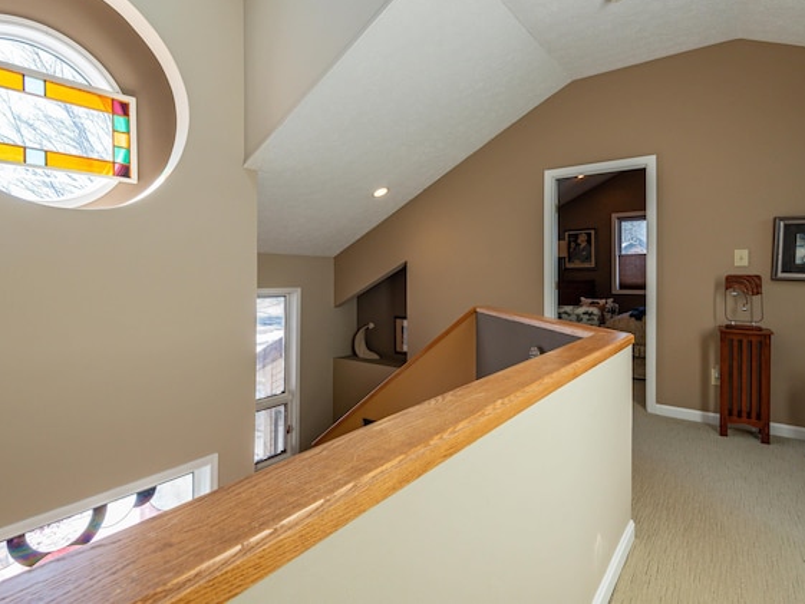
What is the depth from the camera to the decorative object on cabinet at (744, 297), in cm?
314.5
